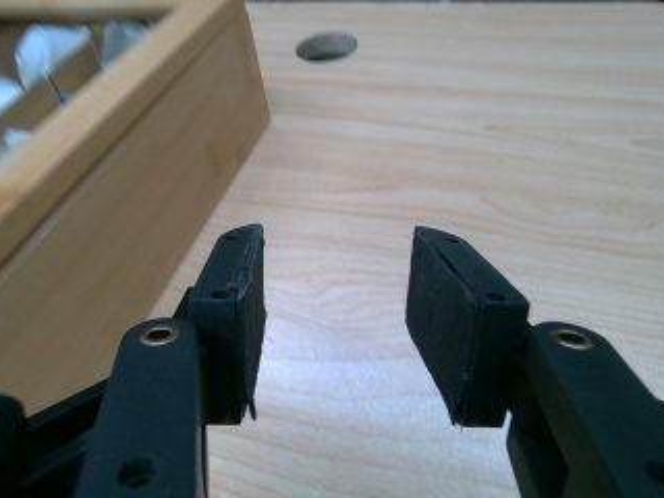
Prompt: From where this photo was taken, how far away is pixel <490, 368>? In millimeters, please. Tell me briefly.
Response: The distance from the camera to pixel <490, 368> is 77 millimeters.

Prompt: In this picture, how far from the camera is the box wall seen at <69, 223>? In millimeters, please. Tell me briefly.
Response: From the viewpoint of this photo, the box wall seen at <69, 223> is 154 millimeters away.

Prompt: Estimate how far from the lens pixel <648, 167> is. In millimeters, please. Tell me briefly.
Response: From the viewpoint of this photo, pixel <648, 167> is 240 millimeters away.

